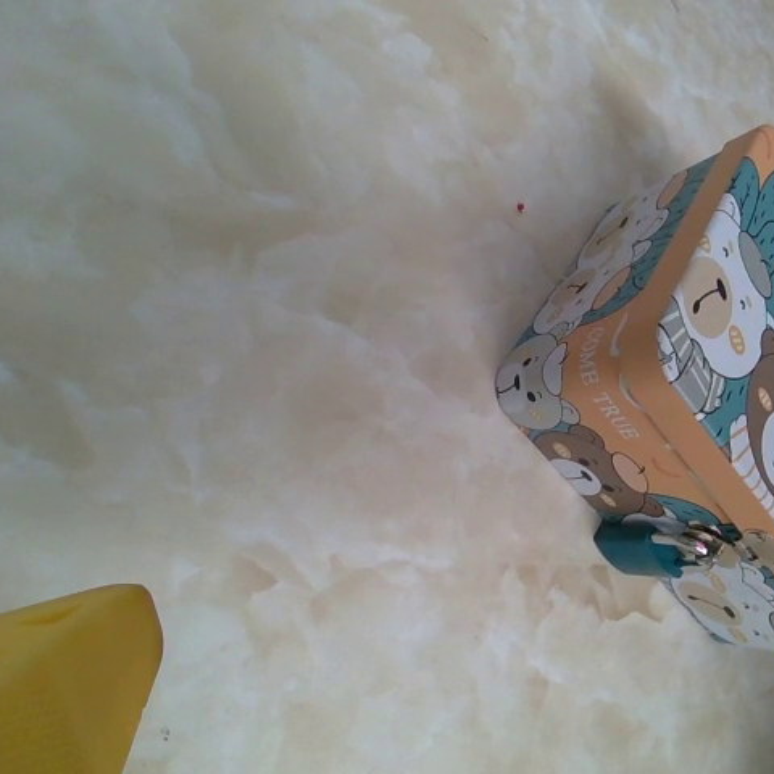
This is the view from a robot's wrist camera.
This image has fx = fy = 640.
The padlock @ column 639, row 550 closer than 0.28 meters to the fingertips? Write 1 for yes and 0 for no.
1
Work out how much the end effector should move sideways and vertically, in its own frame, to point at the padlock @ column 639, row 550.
right: 0.061 meters, then down: 0.081 meters
